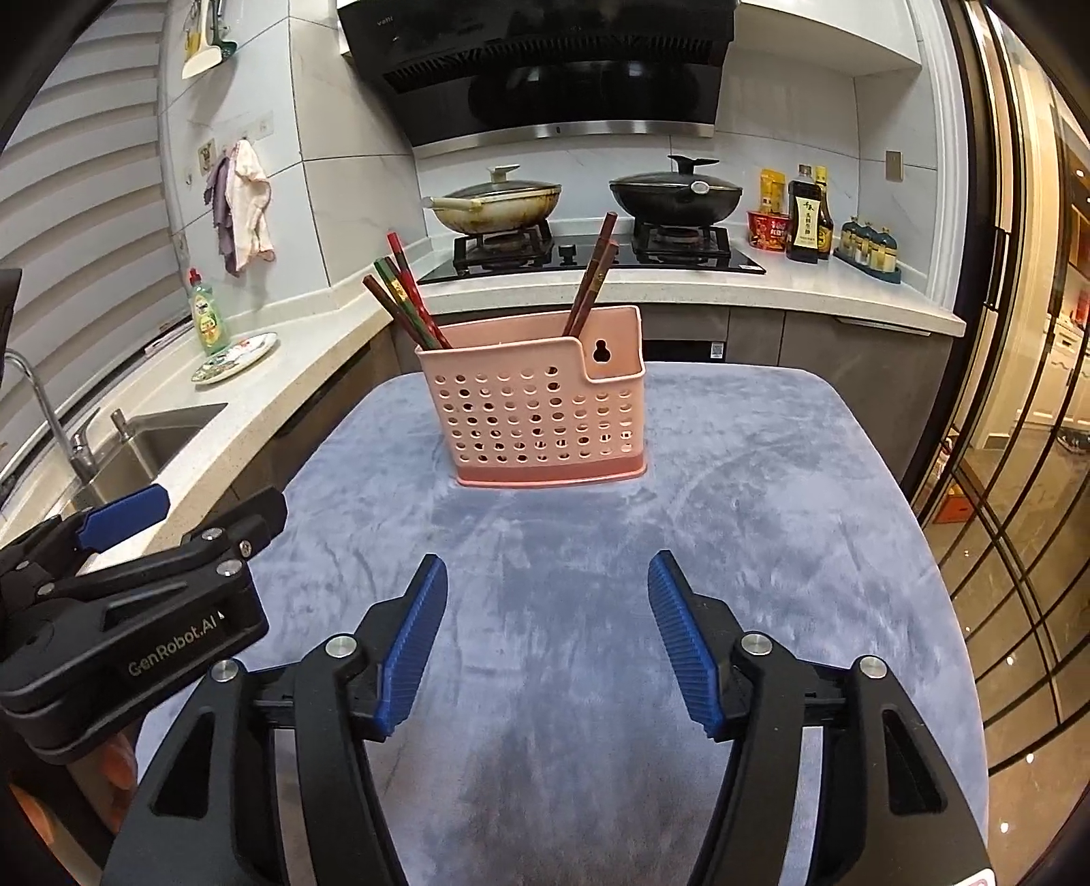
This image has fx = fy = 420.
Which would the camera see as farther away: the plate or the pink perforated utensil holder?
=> The plate
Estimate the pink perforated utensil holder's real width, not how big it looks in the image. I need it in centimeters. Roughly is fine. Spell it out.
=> Eighteen centimetres
